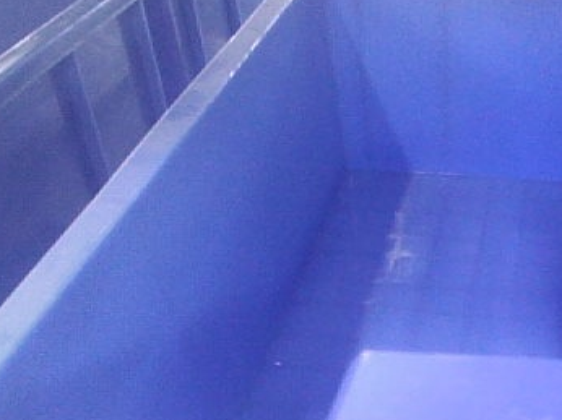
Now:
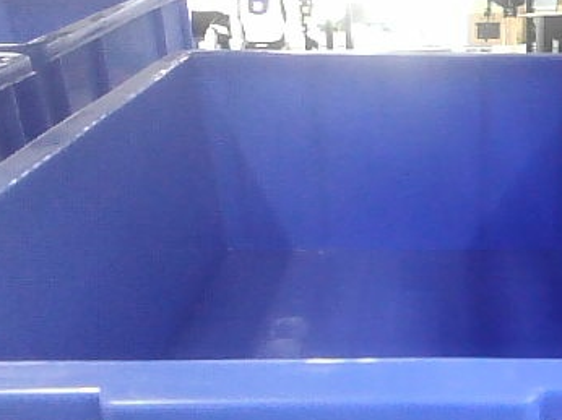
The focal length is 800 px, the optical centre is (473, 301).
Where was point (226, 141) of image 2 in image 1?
[351, 59]
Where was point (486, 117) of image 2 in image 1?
out of view
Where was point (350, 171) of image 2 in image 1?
[475, 95]
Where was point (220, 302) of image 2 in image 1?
[341, 232]
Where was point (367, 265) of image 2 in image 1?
[487, 195]
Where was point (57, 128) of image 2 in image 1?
[194, 87]
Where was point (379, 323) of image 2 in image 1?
[497, 271]
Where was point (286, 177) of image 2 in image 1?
[410, 98]
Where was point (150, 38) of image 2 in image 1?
out of view
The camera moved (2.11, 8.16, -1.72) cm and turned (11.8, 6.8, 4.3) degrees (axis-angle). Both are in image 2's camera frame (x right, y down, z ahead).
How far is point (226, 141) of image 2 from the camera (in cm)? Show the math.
In image 1: (351, 59)
Lens distortion: small
Corrected for the turn = (351, 59) rotated by (-11.8, -6.8, -4.3) degrees = (246, 240)
Disparity in y = 240 − 141 = 99 px
Pixels from centre = 240 − 301 = -61 px
Depth = (focal length × move down − pixels from centre × move ahead) ÷ disparity = (800 × 8.16 − (-61) × (-1.72)) ÷ 99 = (6528 − 104.92) ÷ 99 = 6423.08 ÷ 99 = 64.9 cm
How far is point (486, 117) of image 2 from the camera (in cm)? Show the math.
In image 1: out of view, so can't triangulate
Depth ≈ 66.2 cm
